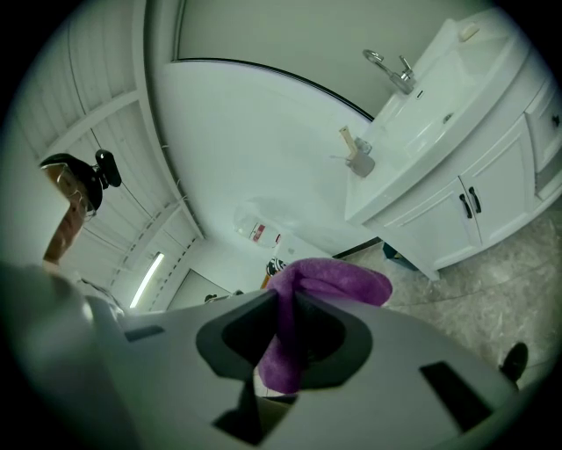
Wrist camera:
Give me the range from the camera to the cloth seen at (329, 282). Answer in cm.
The cloth seen at (329, 282) lies at roughly 10.4 cm from the camera.
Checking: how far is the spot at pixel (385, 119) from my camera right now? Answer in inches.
In this image, the depth of the spot at pixel (385, 119) is roughly 17.2 in.
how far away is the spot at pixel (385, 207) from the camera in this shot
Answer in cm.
The spot at pixel (385, 207) sits 35.4 cm from the camera.
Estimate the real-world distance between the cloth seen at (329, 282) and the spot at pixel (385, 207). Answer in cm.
The distance of the cloth seen at (329, 282) from the spot at pixel (385, 207) is about 38.9 cm.
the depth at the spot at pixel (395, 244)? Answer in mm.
The z-distance from the camera to the spot at pixel (395, 244) is 446 mm.
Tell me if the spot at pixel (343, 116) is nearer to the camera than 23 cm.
nope
